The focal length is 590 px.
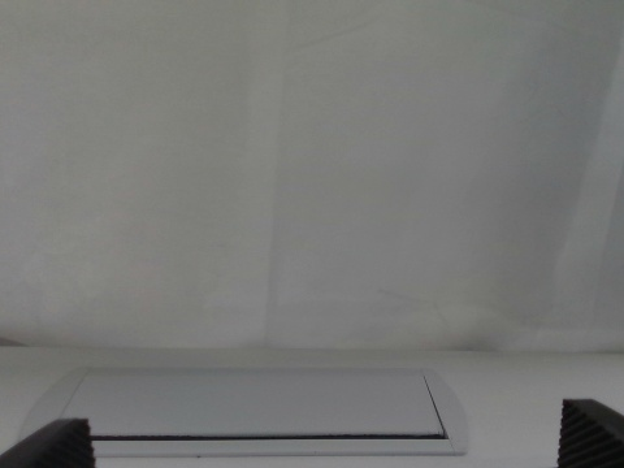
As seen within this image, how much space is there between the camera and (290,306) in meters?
0.57

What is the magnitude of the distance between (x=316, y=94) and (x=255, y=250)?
0.504 ft

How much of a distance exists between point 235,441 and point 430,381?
0.18 meters

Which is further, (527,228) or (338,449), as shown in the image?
(527,228)

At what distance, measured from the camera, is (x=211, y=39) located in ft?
1.55

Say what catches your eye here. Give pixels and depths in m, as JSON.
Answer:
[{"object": "pale creased curtain", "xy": [343, 169], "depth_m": 0.515}, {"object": "grey-rimmed rectangular panel", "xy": [252, 406], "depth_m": 0.476}, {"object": "white tabletop", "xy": [603, 377], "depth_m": 0.517}]

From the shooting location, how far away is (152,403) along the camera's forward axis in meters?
0.48

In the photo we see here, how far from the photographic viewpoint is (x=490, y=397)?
49.2 centimetres

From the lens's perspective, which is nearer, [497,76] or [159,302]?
[497,76]

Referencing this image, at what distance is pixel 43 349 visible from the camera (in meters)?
0.57

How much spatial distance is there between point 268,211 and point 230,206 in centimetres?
3.3

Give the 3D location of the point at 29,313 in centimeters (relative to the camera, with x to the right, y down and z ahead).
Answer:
(-26.7, 7.6, 57.7)

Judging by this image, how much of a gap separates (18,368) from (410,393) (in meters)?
0.34

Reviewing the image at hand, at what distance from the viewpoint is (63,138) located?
507 mm

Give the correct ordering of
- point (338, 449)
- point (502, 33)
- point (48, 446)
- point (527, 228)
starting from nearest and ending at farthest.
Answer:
point (48, 446)
point (338, 449)
point (502, 33)
point (527, 228)

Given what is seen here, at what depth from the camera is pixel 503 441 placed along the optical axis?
436mm

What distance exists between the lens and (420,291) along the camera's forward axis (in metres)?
0.57

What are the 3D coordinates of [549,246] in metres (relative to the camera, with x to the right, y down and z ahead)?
(0.228, 0.012, 0.553)
